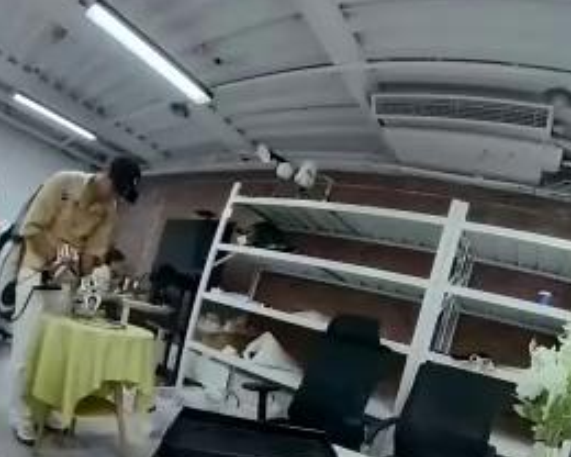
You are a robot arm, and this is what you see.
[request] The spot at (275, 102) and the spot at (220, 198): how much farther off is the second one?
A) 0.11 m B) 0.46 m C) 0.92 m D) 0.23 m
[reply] C
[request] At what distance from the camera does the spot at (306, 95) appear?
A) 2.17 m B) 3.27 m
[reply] B
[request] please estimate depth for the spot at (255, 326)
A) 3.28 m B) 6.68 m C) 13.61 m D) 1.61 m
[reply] A
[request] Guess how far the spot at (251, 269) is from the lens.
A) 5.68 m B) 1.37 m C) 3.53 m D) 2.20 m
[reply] C
